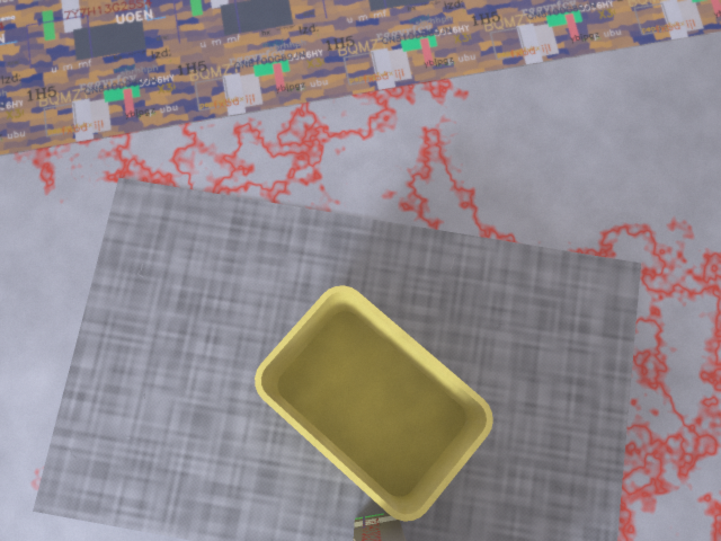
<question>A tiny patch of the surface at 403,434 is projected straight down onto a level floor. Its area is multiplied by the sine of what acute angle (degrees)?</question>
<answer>Approximately 90 deg.</answer>
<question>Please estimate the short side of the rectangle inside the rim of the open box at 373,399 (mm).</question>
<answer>Approximately 70 mm.</answer>
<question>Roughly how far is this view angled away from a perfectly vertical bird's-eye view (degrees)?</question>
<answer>Approximately 12 deg.</answer>
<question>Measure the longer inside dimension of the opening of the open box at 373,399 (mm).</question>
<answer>Approximately 108 mm.</answer>
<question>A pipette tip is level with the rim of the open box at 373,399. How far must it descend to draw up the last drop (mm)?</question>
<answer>Approximately 72 mm.</answer>
